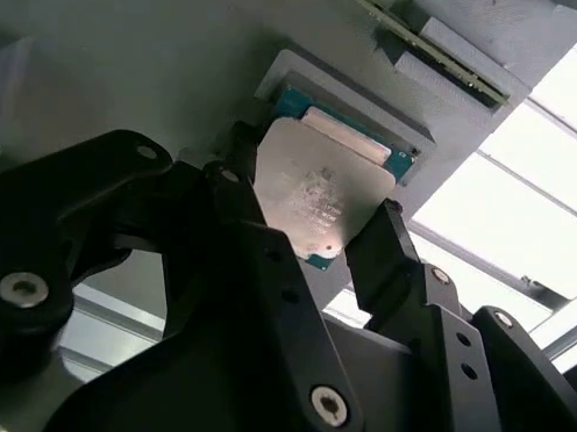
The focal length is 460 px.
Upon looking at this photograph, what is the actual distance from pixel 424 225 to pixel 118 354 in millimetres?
164

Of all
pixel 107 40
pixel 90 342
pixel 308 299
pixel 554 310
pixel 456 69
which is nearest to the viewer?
pixel 308 299

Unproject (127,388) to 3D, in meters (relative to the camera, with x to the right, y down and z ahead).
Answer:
(-0.021, 0.023, 0.061)

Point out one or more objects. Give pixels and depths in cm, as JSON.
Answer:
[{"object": "cpu", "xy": [311, 185], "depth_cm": 14.0}]

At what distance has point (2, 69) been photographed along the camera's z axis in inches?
5.36

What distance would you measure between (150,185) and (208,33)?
0.059 m

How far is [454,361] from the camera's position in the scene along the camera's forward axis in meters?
0.085

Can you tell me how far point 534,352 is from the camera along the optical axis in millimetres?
104

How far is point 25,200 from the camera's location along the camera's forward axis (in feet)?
0.247

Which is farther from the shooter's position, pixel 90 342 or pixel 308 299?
pixel 90 342

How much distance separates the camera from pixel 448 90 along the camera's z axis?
122 millimetres

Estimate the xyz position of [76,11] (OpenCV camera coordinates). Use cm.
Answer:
(-6.4, -6.2, 13.5)

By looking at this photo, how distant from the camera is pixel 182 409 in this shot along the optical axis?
6.1cm

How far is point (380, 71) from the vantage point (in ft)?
0.469

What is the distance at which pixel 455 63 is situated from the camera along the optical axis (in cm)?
11.9

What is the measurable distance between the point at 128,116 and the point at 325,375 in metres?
0.120

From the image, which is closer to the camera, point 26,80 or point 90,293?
point 26,80

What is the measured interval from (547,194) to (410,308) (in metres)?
0.099
